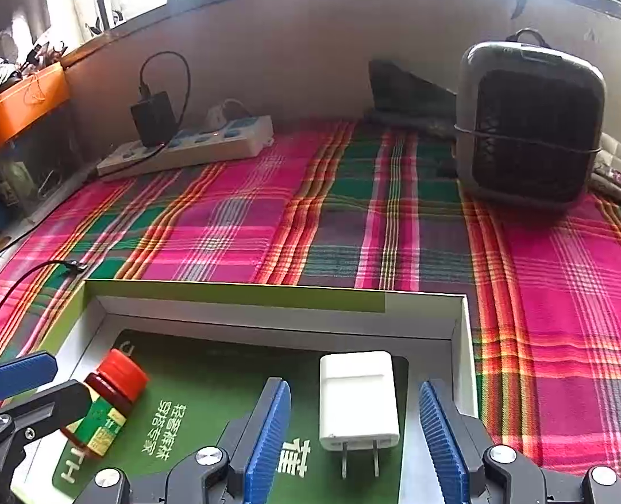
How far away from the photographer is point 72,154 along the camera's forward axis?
1.771 feet

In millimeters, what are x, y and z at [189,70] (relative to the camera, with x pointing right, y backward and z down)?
(-179, -444, -265)

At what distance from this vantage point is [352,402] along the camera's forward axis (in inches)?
5.28

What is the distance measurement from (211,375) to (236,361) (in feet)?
0.05

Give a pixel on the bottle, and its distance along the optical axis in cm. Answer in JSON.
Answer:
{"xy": [110, 402], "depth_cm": 15.0}

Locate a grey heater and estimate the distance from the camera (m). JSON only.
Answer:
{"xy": [527, 120], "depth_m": 0.208}

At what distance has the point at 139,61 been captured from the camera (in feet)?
1.46

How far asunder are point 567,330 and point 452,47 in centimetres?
34.7

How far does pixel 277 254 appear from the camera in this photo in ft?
0.82

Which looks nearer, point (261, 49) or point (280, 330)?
point (280, 330)

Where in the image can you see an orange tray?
(8,108)

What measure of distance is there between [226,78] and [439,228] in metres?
0.37

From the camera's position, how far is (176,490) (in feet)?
0.20

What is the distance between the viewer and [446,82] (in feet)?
1.23

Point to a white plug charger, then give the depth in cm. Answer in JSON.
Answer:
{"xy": [359, 402], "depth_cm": 13.4}

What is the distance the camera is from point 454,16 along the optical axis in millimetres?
323

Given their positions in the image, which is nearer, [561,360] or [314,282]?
[561,360]

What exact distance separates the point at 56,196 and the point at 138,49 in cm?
26.8

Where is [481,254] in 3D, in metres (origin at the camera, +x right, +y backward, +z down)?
(0.115, -0.220, -0.001)

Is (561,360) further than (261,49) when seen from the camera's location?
No

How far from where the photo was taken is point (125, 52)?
438mm
